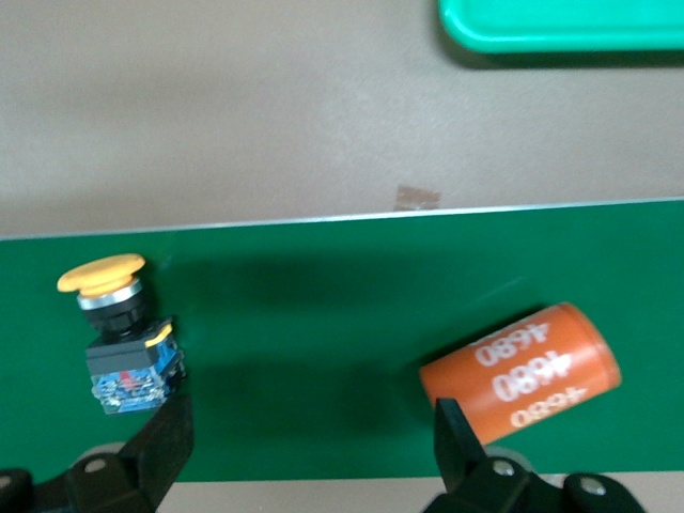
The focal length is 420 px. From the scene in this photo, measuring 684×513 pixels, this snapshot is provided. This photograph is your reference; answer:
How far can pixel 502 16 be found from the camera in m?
0.256

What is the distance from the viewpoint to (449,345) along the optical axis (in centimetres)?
22.1

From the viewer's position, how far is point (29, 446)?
241 millimetres

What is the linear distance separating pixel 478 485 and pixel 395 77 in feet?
0.789

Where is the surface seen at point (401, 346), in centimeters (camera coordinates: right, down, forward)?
(3.0, 4.7, 22.2)

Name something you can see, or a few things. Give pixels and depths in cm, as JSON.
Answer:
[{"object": "orange cylinder", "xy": [521, 372], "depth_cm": 18.8}]

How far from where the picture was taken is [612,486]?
95 millimetres

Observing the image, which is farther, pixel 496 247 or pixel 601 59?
pixel 601 59

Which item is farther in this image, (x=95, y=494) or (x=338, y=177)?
(x=338, y=177)

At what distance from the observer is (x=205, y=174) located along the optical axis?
283 mm

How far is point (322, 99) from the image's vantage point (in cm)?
27.2

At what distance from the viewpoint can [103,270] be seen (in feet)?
0.663

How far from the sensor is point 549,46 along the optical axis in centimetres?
23.9

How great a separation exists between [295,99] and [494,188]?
0.144 meters

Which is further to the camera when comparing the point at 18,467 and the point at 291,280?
the point at 18,467

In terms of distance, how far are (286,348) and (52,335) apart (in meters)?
0.132

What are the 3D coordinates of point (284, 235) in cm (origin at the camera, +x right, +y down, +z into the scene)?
(-3.1, -1.2, 21.5)

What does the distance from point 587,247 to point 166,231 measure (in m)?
0.218
